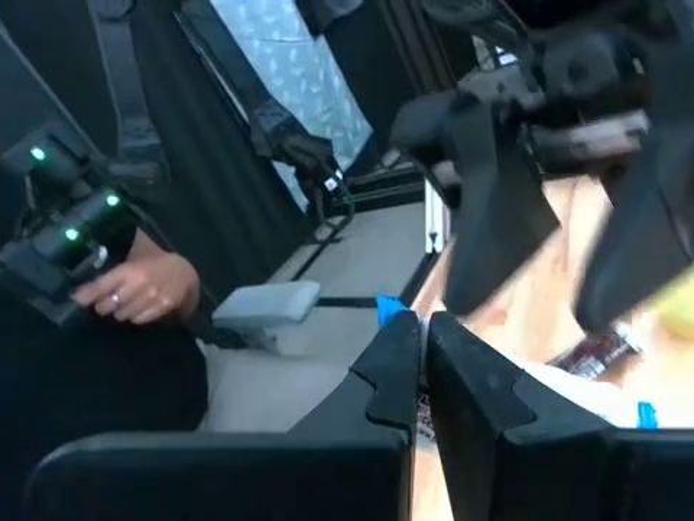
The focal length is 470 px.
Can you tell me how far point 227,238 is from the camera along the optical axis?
260.8cm

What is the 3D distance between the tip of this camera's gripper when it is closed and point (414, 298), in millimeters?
336

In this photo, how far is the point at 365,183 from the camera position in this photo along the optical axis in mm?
707

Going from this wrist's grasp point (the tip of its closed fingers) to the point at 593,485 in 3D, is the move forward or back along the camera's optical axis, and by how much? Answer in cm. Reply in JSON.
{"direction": "back", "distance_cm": 6.8}

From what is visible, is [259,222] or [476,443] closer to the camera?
[476,443]

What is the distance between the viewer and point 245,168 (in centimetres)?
267.6

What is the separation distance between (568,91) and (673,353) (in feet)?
0.644

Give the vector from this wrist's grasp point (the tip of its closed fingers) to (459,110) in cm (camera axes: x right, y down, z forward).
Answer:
(2.4, -7.7, 7.3)

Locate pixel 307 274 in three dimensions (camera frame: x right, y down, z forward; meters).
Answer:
(-0.221, 0.077, 2.717)

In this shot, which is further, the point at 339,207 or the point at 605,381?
the point at 339,207

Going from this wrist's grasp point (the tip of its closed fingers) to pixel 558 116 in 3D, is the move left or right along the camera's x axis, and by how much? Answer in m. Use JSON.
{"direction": "right", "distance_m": 0.058}

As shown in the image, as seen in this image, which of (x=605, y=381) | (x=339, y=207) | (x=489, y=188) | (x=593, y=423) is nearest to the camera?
(x=593, y=423)

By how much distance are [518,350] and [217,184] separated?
2408 mm

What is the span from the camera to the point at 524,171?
0.171 meters

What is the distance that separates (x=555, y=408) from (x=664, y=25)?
0.136 m

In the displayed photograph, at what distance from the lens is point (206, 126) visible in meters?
2.491

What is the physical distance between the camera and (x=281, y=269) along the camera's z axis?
9.490 ft

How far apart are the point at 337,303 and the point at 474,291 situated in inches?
85.06

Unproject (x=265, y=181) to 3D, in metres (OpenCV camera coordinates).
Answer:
(-0.468, -0.459, 2.778)

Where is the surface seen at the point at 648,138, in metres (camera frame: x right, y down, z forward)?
(0.079, -0.032, 0.115)

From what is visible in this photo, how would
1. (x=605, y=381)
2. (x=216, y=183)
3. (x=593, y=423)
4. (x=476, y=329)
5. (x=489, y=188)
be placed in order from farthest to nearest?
(x=216, y=183), (x=476, y=329), (x=605, y=381), (x=489, y=188), (x=593, y=423)

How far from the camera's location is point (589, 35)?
0.149 m

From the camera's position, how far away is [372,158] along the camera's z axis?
3555 mm

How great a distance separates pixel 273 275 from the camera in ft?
9.311

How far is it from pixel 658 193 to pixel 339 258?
2.599m

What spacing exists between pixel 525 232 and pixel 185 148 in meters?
2.472

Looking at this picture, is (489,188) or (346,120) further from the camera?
(346,120)
